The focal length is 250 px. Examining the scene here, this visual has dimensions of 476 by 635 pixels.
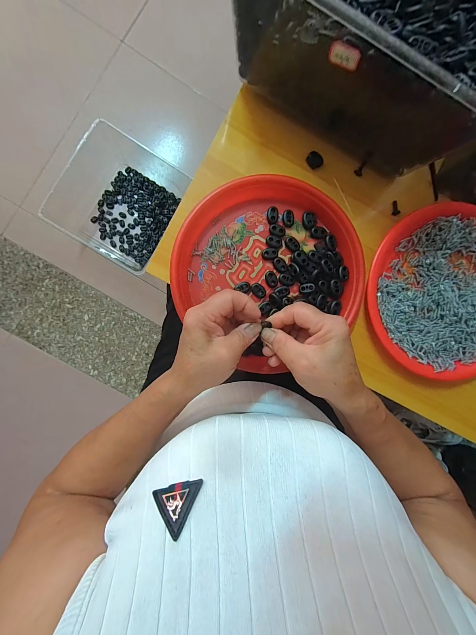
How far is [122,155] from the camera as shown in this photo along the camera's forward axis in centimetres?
78.0

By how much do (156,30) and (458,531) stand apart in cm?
137.1

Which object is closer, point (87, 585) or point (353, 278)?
point (87, 585)

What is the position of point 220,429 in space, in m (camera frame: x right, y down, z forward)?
(-0.015, 0.099, 0.226)

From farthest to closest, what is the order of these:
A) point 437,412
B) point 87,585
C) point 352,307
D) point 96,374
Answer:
point 96,374, point 437,412, point 352,307, point 87,585

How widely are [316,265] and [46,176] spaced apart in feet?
3.153

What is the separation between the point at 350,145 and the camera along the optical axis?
1.104 feet

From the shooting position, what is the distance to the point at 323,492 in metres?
0.195

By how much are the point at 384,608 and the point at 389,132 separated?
0.459m

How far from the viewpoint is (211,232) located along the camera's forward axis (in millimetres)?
330

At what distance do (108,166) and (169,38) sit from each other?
1.644 feet

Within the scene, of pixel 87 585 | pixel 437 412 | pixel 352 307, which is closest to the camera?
pixel 87 585

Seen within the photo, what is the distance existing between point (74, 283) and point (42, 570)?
0.796 m

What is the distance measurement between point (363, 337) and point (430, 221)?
178 mm

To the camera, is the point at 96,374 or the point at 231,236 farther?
the point at 96,374

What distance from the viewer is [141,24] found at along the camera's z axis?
0.832 m

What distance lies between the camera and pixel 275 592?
144 millimetres

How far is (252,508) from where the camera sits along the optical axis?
181mm

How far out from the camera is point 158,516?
0.176 meters

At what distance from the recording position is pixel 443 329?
1.132ft

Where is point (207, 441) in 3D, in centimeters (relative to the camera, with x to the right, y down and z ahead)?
(-2.6, 10.5, 21.7)

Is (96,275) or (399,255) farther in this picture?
(96,275)

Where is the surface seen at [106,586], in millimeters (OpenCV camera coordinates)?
(-78, 160, 151)
